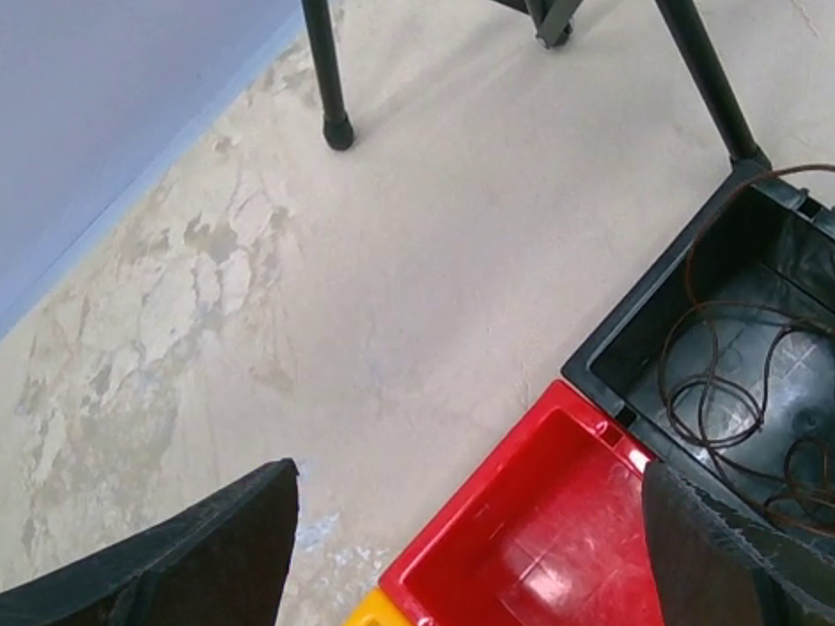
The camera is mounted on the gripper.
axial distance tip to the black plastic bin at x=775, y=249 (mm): 169
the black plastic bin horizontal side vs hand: right
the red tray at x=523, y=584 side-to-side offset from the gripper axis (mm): 18 right
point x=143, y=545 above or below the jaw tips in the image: below
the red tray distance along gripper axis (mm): 70
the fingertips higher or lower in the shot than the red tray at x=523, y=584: higher
